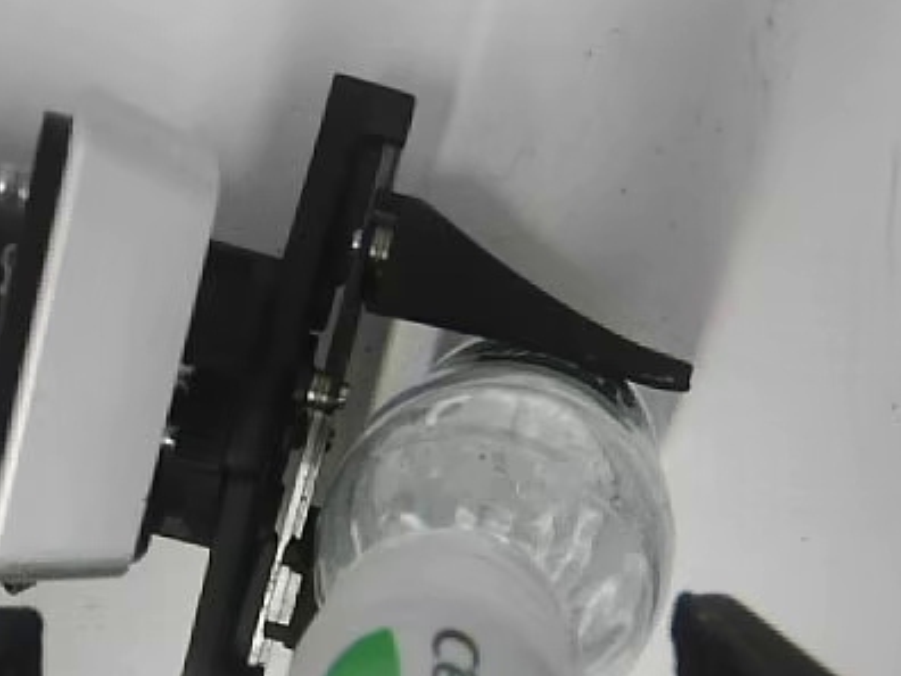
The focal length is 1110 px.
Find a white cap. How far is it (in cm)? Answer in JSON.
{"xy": [437, 674], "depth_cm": 12.4}
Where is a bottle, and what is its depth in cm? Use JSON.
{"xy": [517, 611], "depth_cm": 12.4}
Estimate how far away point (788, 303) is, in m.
0.27
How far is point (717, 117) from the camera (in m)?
0.26
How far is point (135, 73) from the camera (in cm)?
29.3
